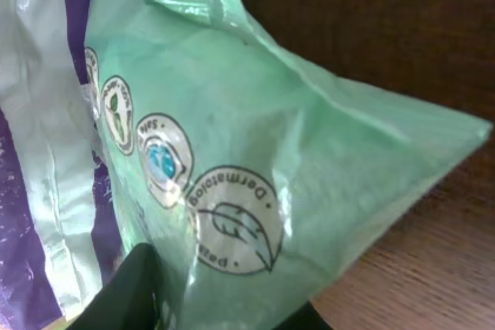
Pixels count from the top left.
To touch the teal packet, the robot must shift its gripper one centimetre right, four centimetres up and two centimetres back.
